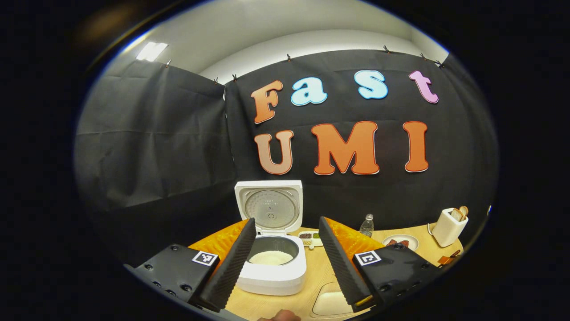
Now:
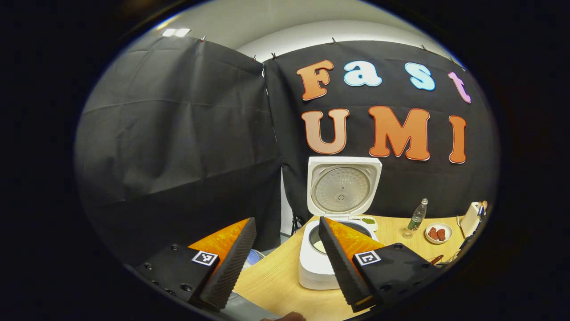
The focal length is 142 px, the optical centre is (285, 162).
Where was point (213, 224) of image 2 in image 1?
[177, 237]
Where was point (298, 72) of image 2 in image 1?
[252, 95]
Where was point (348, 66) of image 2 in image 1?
[297, 85]
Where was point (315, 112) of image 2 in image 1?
[264, 134]
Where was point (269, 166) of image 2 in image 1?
[228, 186]
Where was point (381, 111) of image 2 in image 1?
[324, 129]
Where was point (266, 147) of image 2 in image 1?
[223, 168]
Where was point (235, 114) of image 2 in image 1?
[192, 140]
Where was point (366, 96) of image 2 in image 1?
[311, 115]
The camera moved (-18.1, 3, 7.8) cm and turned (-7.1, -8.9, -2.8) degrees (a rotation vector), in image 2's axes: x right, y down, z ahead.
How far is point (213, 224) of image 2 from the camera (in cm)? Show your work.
Match in image 1: (177, 237)
Lens distortion: too large to triangulate
Estimated depth ≈ 62.9 cm
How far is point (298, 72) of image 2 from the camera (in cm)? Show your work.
Match in image 1: (252, 95)
Lens distortion: too large to triangulate
Estimated depth ≈ 90.9 cm
